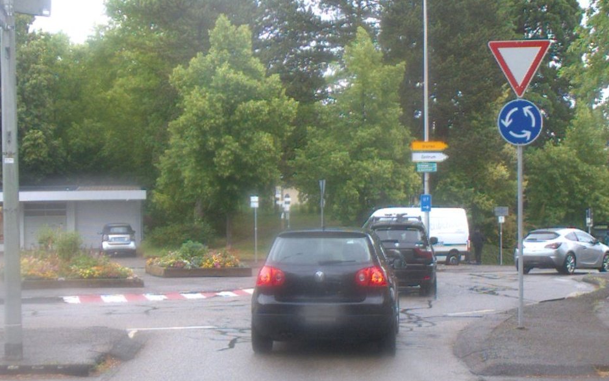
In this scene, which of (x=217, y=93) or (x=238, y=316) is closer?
(x=238, y=316)

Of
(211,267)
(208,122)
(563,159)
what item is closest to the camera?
(211,267)

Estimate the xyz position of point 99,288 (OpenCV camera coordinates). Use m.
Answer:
(-4.70, 2.12, 23.74)

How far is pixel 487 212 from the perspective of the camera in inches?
2304

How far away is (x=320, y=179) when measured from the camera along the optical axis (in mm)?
53190

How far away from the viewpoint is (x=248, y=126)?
160ft

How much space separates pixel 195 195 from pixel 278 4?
2314 centimetres

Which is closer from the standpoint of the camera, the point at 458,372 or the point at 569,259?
the point at 458,372

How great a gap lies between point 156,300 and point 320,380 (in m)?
11.8

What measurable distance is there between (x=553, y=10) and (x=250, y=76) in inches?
1128

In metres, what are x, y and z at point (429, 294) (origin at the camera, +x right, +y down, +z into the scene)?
(2.68, 2.14, 22.66)

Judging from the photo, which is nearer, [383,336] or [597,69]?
[383,336]

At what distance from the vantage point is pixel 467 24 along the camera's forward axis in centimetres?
6004

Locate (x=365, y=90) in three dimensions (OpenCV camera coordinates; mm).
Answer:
(3053, -4746, 52524)

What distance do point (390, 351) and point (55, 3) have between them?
17.2 ft

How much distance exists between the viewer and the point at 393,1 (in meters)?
59.3

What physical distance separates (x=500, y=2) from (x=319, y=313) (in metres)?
52.8

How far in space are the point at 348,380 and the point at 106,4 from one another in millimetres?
63945

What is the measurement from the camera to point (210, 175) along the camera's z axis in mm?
47933

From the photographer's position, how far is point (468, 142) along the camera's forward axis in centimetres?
5541

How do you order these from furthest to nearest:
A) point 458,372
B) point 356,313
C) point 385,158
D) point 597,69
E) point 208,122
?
point 385,158 > point 208,122 > point 597,69 > point 356,313 > point 458,372

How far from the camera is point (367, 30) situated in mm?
59757

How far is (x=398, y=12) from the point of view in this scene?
223 ft
